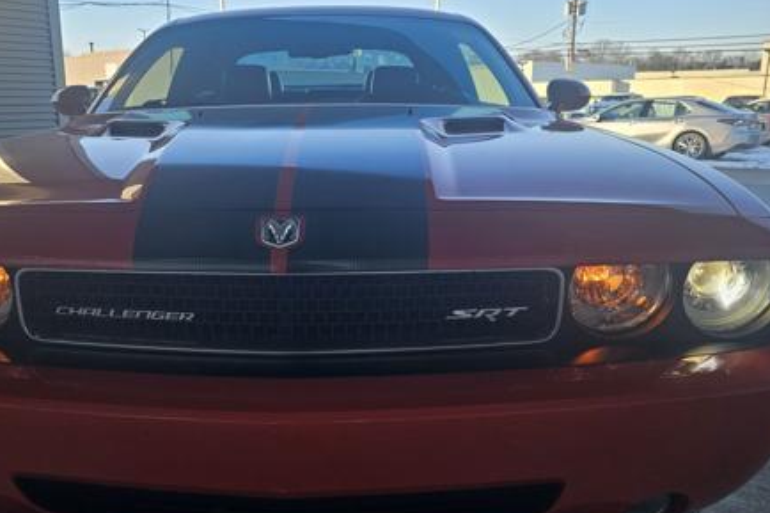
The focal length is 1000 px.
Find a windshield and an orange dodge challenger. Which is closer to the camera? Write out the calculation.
Windshield: pixel (318, 64), depth ≈ 344.6 cm
Orange dodge challenger: pixel (309, 327), depth ≈ 176.3 cm
Comparison: 176.3 < 344.6
Answer: orange dodge challenger
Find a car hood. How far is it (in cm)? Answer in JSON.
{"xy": [300, 176], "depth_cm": 186.9}
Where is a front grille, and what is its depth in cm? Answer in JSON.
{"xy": [290, 510], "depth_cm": 178.2}
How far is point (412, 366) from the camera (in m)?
1.757
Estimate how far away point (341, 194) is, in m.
1.806
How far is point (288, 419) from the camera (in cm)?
167.1
